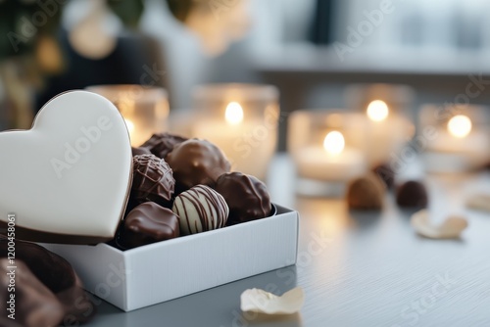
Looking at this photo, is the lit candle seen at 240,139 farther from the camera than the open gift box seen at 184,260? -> Yes.
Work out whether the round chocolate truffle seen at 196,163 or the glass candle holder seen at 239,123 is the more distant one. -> The glass candle holder.
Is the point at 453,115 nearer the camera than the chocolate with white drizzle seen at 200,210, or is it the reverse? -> The chocolate with white drizzle seen at 200,210.
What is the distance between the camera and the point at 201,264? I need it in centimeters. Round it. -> About 51 centimeters.
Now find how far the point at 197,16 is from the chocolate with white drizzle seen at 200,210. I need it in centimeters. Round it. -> About 30 centimeters.
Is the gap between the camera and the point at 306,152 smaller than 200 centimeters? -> Yes.
